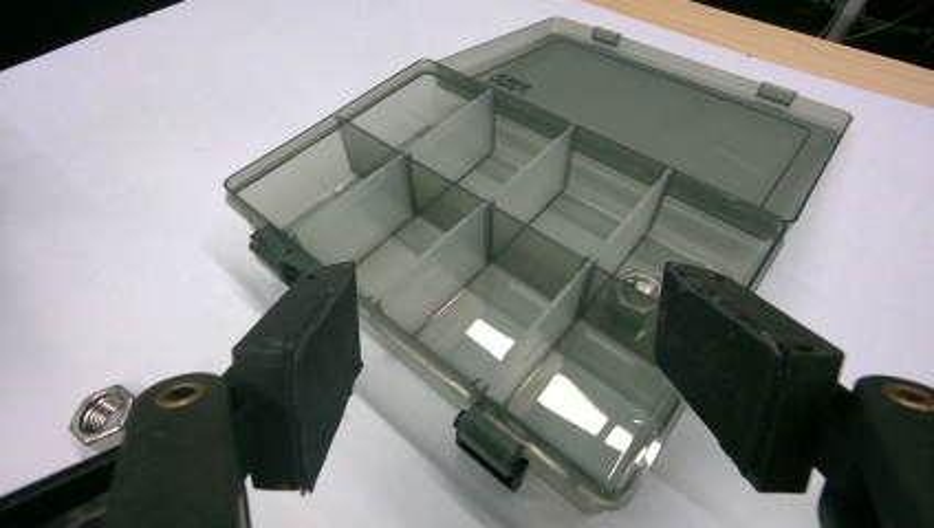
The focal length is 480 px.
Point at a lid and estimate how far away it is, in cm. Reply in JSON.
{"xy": [730, 128], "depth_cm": 27.5}
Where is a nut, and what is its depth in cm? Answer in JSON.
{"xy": [98, 421], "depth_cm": 17.6}
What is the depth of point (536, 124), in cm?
24.1
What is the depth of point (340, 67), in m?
0.339
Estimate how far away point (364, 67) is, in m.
0.338
